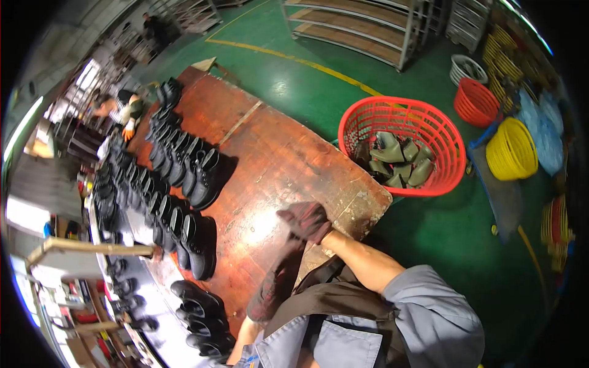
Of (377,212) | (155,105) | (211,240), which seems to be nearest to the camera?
(377,212)

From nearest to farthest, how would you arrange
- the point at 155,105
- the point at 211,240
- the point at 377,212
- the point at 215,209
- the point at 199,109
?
the point at 377,212, the point at 211,240, the point at 215,209, the point at 199,109, the point at 155,105

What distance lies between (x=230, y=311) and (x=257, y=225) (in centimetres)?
41.0

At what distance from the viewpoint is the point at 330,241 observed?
400 mm

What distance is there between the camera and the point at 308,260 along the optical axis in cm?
64.8

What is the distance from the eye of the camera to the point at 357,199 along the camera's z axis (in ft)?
2.182

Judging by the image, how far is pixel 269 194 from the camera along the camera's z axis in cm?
74.8

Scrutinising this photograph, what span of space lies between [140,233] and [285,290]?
1.113m

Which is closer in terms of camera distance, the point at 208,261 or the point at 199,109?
the point at 208,261

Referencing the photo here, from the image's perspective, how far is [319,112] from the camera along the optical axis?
172.2 cm

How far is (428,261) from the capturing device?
1.117 m

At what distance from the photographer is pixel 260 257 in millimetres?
697

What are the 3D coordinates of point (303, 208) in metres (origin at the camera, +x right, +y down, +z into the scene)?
(0.022, 0.046, 0.408)

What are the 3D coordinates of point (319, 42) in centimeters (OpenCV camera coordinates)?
(32.2, -172.8, 176.3)

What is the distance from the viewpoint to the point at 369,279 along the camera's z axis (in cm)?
34.5

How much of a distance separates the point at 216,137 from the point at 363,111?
0.754m

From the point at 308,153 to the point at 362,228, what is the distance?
35.8 cm

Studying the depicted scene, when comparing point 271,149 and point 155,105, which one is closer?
point 271,149

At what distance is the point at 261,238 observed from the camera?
71.8 cm

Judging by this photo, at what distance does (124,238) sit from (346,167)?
5.471ft

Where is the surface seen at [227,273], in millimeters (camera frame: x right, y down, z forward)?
(-273, 362, 703)

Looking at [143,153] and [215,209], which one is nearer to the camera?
[215,209]

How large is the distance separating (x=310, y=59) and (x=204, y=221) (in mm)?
2074
